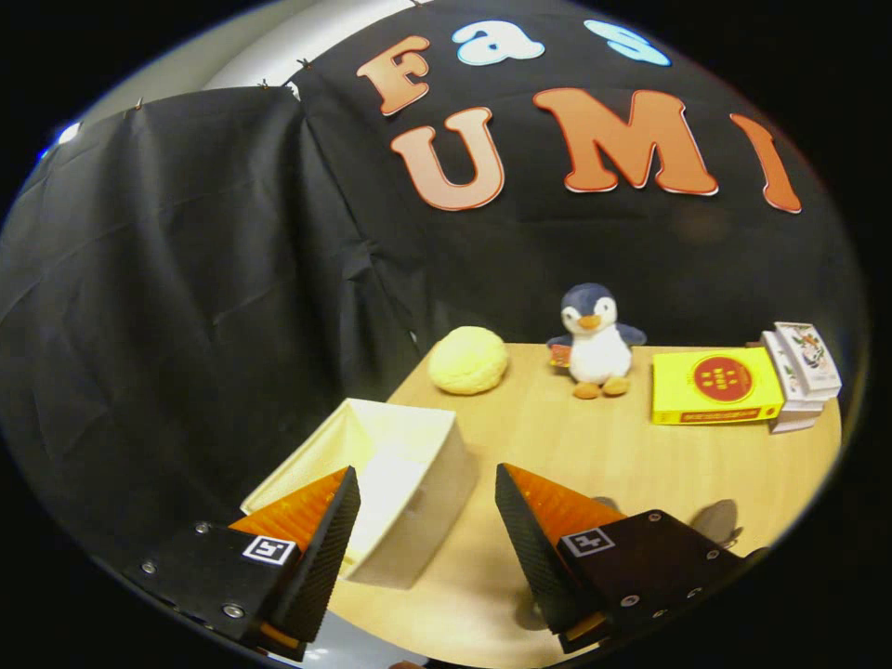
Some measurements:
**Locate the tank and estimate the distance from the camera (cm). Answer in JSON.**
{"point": null, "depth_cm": null}

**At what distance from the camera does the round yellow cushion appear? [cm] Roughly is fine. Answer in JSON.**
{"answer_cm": 60}

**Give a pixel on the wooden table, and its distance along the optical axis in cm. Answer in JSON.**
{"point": [560, 446], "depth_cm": 44}

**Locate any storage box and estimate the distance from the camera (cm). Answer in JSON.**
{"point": [412, 521], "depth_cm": 28}

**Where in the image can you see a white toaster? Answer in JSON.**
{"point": null}

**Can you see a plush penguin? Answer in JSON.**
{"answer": true}

